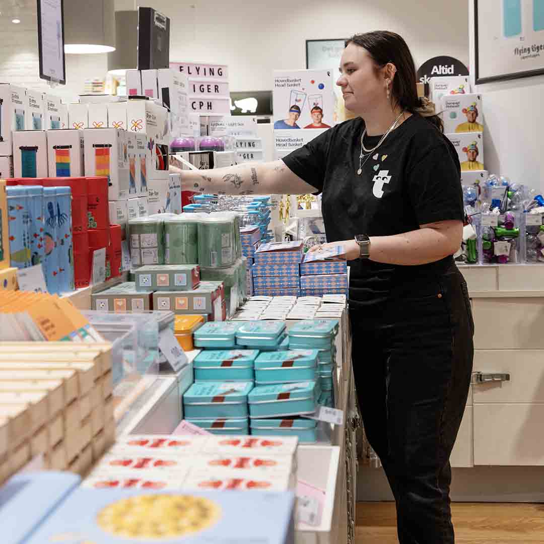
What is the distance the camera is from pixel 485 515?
3.98 m

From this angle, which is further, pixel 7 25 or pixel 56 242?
pixel 7 25

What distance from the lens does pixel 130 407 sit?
1.60 meters

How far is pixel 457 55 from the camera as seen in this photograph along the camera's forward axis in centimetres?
1140

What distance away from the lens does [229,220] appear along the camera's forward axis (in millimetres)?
2717

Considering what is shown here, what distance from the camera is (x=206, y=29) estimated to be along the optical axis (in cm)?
1190

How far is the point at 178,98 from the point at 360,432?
230cm

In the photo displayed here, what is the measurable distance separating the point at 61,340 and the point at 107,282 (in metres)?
1.07

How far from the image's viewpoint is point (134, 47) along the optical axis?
9.09 meters

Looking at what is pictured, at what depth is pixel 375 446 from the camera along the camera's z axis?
2850mm

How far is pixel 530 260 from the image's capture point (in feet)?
13.2

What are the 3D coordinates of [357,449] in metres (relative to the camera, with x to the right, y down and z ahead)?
(0.44, 0.92, 4.08)

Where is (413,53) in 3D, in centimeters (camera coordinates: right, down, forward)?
(200, -308, 1116)

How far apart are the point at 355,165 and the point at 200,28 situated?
982 cm

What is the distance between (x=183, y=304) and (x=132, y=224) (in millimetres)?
411

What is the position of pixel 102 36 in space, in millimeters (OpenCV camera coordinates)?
(-1626, -2253, 7555)

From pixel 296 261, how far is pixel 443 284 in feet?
2.39

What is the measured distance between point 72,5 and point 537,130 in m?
4.78

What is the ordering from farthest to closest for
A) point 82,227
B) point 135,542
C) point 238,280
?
point 238,280 → point 82,227 → point 135,542

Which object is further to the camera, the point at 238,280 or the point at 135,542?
the point at 238,280

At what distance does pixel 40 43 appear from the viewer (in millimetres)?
3307

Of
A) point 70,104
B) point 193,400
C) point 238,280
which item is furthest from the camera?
point 70,104

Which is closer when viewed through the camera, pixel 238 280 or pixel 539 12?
pixel 238 280
